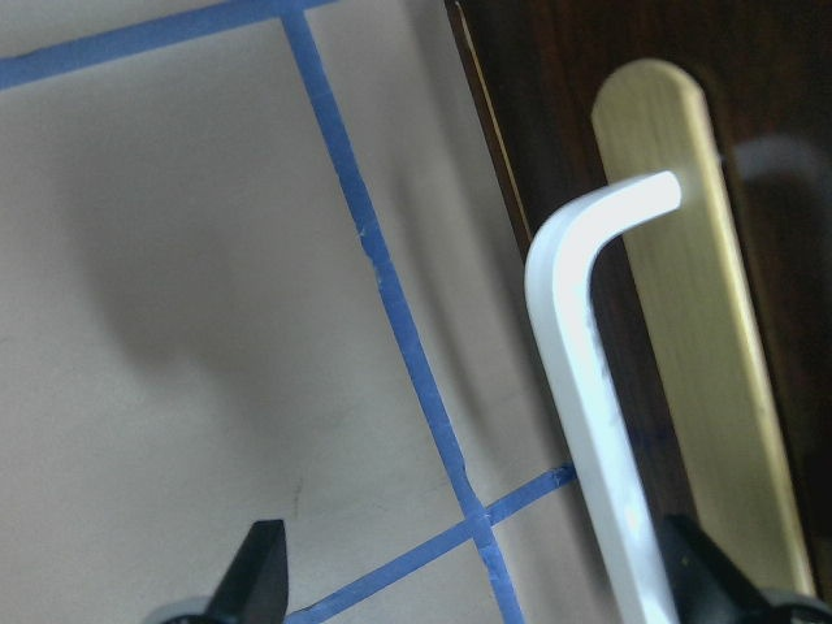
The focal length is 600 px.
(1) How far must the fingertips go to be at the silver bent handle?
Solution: The gap is 7.9 centimeters.
